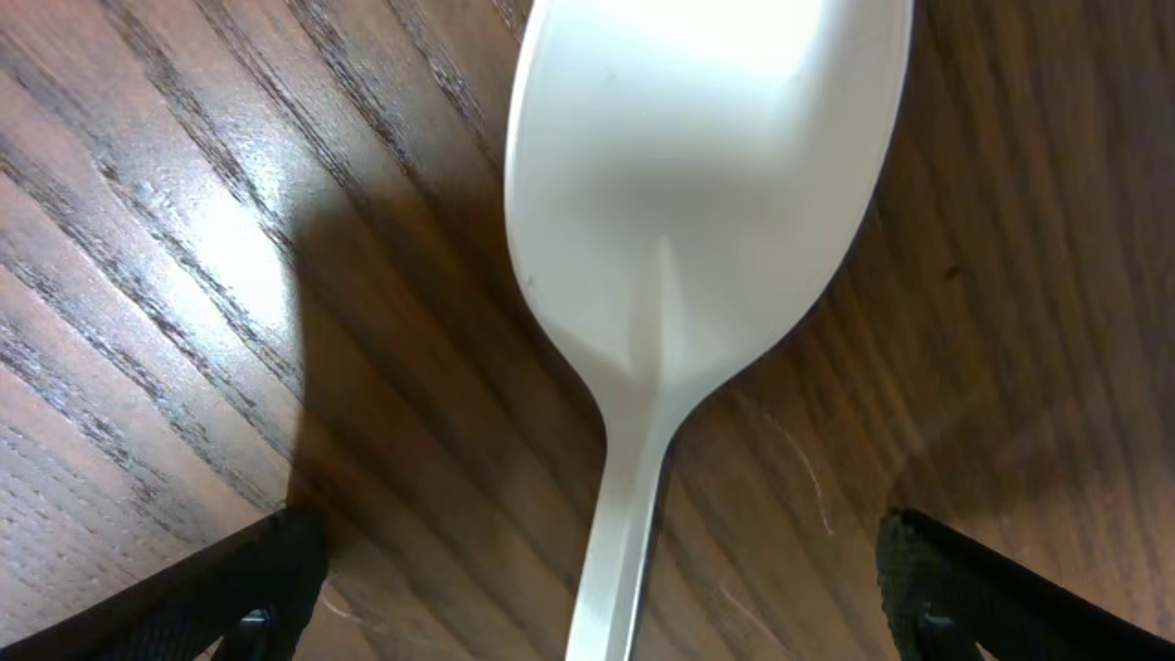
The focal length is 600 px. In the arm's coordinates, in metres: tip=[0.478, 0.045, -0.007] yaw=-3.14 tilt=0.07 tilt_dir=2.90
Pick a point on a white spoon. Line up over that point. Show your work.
White spoon: at (704, 109)
Where the gripper would land: (586, 541)
Gap right in the picture ≈ 0.012 m
Gap up in the picture ≈ 0.065 m
Picture right, in the arm's axes = (cos(yaw), sin(yaw)) = (cos(-3.14), sin(-3.14)) = (-1.000, -0.002)
Picture up, in the arm's axes = (-sin(yaw), cos(yaw)) = (0.002, -1.000)
Move = gap right * picture right + gap up * picture up = 0.012 * (-1.000, -0.002) + 0.065 * (0.002, -1.000) = (-0.012, -0.065) m
Target = tip + move = (0.478, 0.045) + (-0.012, -0.065) = (0.466, -0.020) m
Distance to move = sqrt((-0.012)^2 + (-0.065)^2) = 0.066 m
Lined up to begin with (within 0.02 m)? 0.066 >= 0.02, so no
